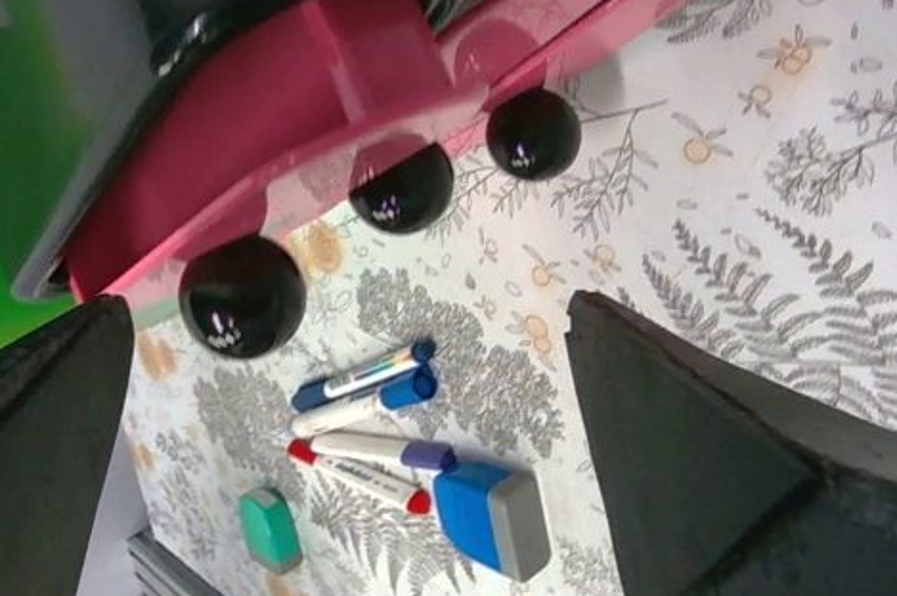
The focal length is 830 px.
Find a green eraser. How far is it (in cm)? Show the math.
Location: (264, 510)
Edges: (261, 490), (278, 572)
Span in pixels = sqrt((278 - 261)^2 + (572 - 490)^2) = 84 px
True span: about 5.7 cm
Distance = focal length * true span / span in pixels = 830 * 5.7 / 84 = 56.3 cm
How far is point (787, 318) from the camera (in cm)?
25.4
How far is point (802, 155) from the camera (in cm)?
23.7
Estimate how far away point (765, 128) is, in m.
0.24
